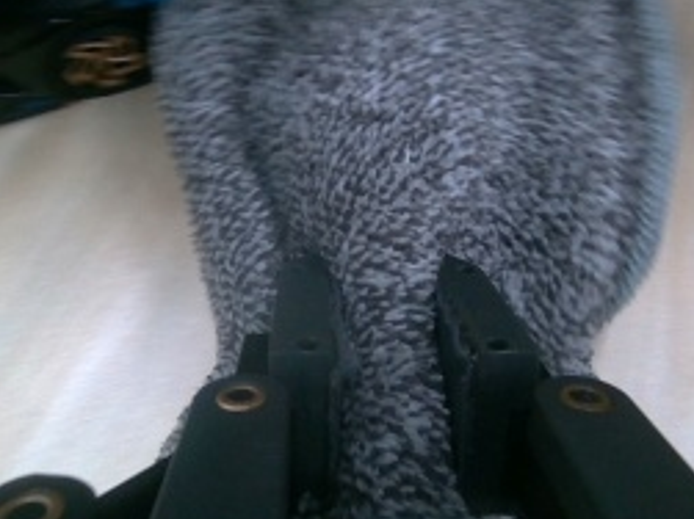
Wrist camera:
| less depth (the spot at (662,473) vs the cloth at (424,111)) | The spot at (662,473). |
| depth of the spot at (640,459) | 0.060 m. |
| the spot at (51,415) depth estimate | 0.113 m. |
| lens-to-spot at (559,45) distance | 0.111 m. |
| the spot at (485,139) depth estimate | 0.100 m. |
